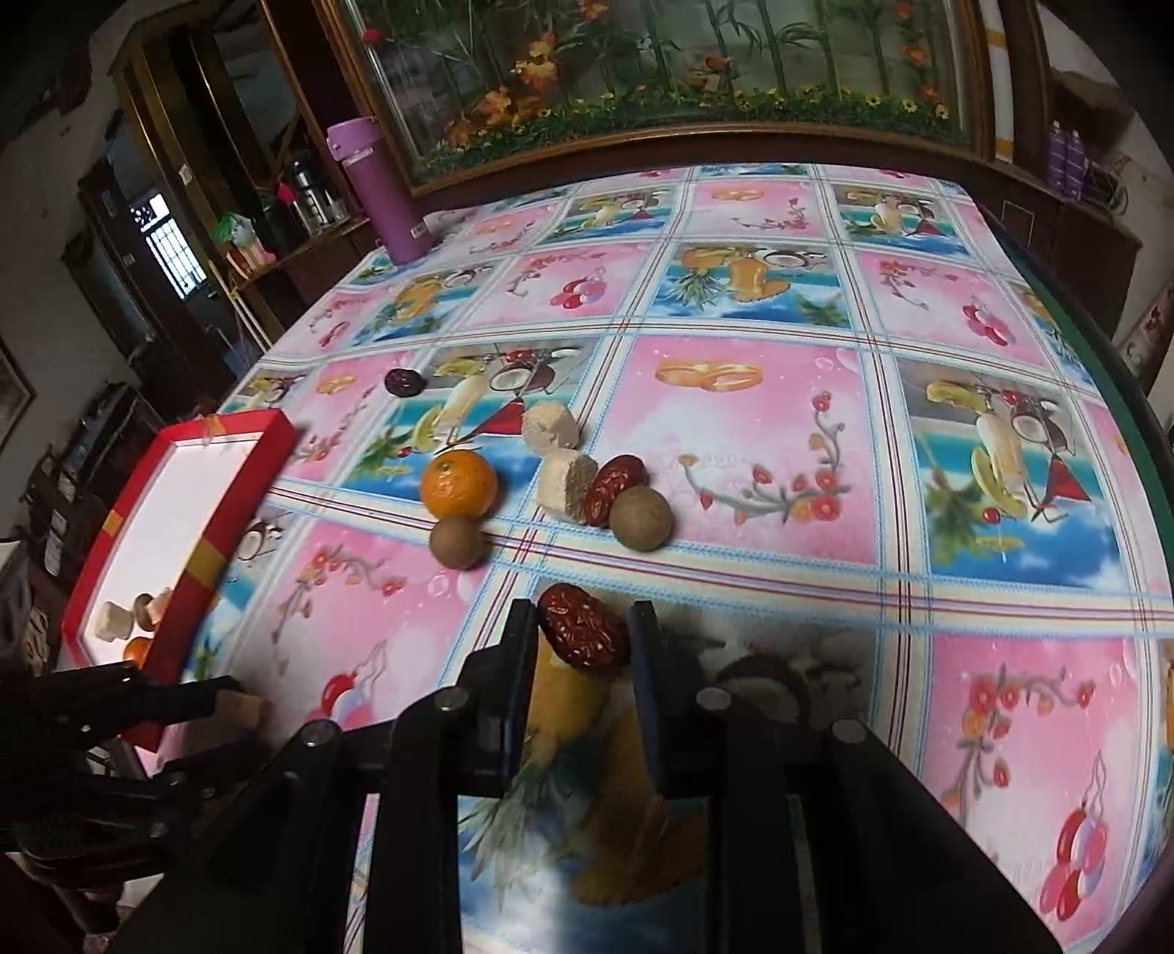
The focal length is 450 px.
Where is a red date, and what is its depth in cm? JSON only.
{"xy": [585, 634], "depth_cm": 11.4}
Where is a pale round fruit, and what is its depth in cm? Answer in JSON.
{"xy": [454, 541], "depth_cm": 16.6}
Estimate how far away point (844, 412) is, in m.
0.176
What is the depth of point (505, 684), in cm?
8.3
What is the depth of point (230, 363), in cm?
285.0
